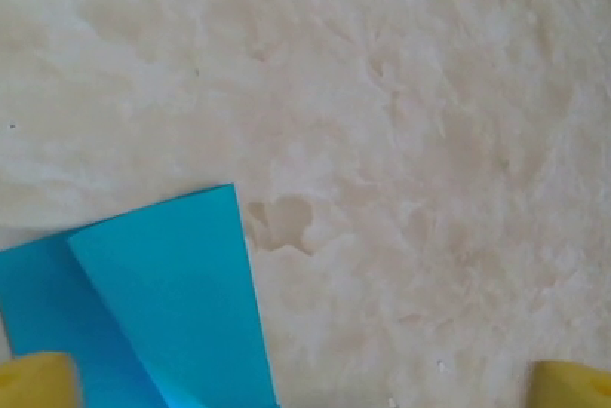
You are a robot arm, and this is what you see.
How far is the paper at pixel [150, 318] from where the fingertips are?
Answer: 141 mm
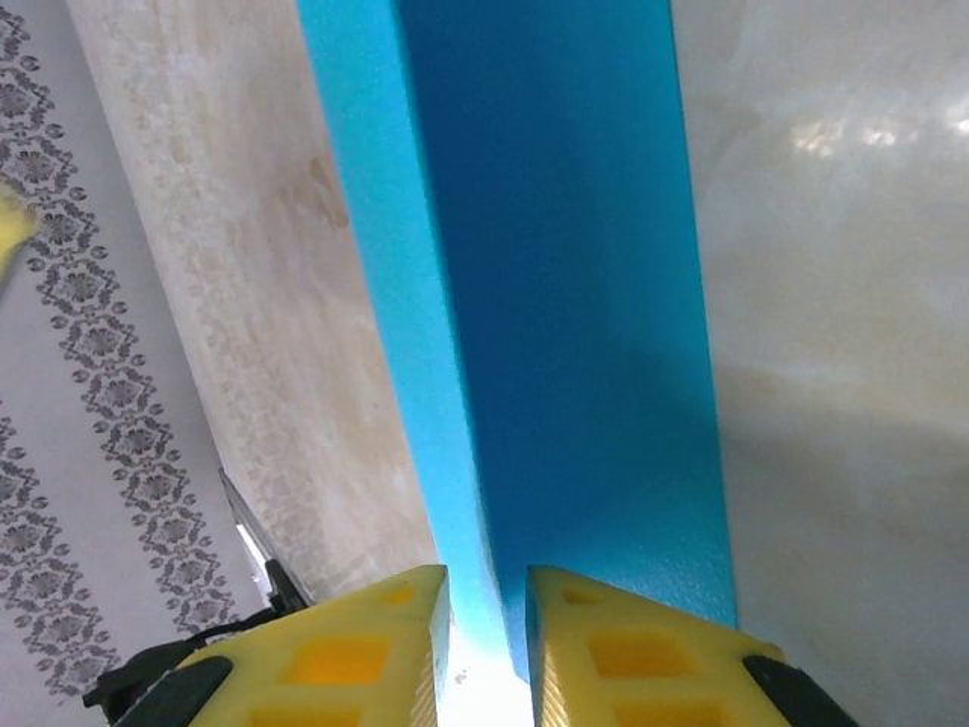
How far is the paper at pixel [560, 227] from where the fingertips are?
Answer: 57 mm
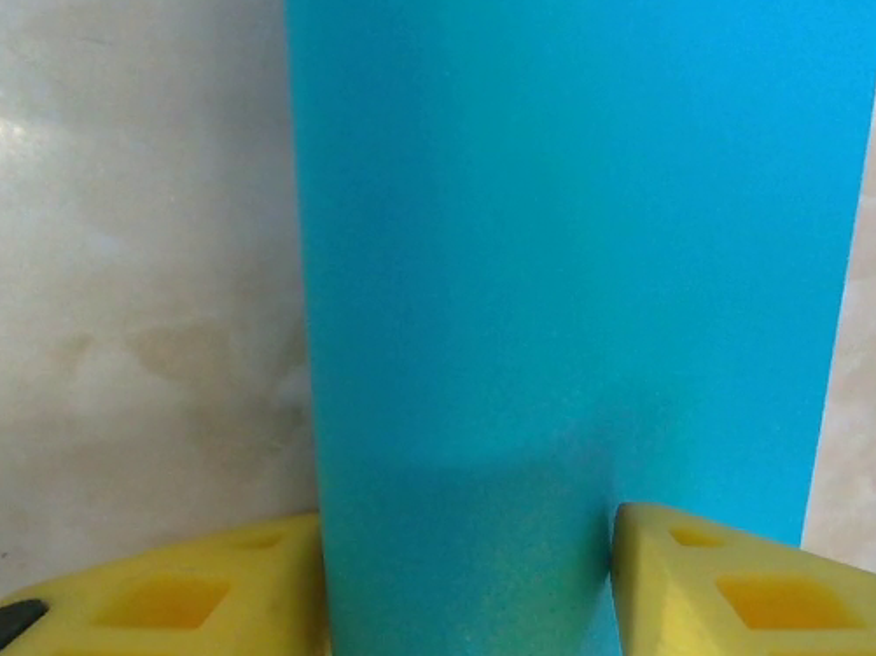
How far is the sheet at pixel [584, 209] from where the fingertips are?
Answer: 47 mm
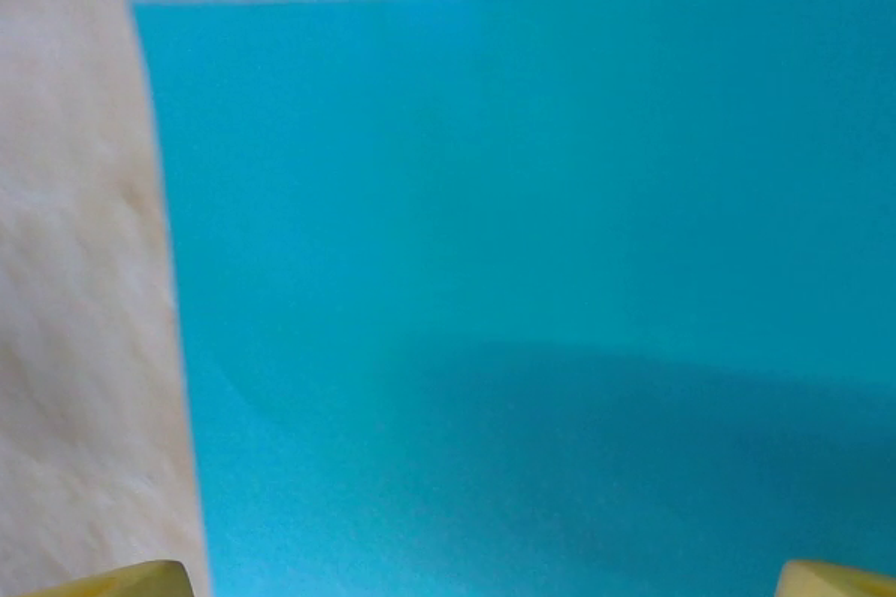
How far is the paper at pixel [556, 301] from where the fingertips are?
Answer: 52 mm
